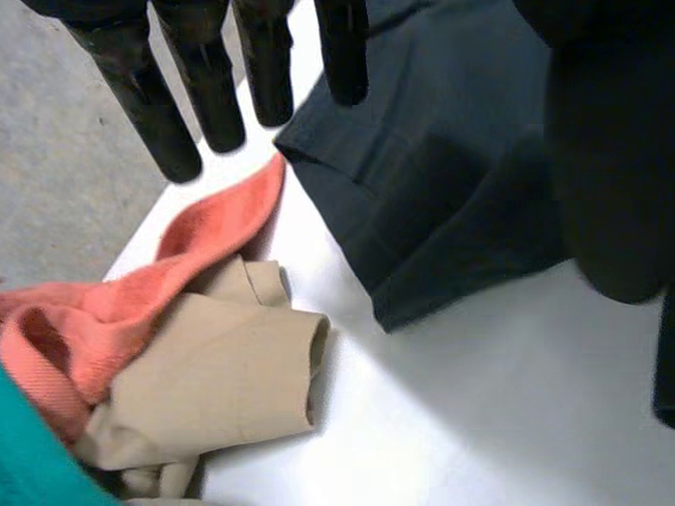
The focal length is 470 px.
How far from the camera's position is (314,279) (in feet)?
0.824

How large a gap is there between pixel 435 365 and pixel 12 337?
20.2 cm

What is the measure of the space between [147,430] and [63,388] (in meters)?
0.048

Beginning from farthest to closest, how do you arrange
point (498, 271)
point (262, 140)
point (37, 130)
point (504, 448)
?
point (37, 130) > point (262, 140) > point (498, 271) > point (504, 448)

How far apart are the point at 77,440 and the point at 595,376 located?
0.747 ft

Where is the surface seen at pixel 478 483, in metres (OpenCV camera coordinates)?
(0.044, 0.072, 0.142)

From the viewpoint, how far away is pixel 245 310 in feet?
0.736

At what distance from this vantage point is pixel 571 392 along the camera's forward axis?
139 millimetres

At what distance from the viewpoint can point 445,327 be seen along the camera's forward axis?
180 millimetres

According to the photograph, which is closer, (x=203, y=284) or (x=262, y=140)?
(x=203, y=284)

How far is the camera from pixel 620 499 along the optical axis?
118 mm

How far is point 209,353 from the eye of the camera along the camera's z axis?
216mm

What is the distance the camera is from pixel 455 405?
160 mm

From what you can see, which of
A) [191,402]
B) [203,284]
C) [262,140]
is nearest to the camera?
[191,402]

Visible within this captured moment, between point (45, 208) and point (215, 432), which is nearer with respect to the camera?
point (215, 432)

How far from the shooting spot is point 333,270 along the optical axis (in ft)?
0.804

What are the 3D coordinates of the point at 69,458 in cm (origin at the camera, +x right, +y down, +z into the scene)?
(-11.5, 8.8, 20.2)

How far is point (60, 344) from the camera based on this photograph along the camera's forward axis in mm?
254

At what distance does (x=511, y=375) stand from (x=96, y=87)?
21.97 inches

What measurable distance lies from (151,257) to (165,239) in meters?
0.138

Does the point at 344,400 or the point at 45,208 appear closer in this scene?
the point at 344,400

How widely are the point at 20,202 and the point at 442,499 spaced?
0.570 m

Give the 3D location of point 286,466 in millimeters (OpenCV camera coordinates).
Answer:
(-22, 91, 198)
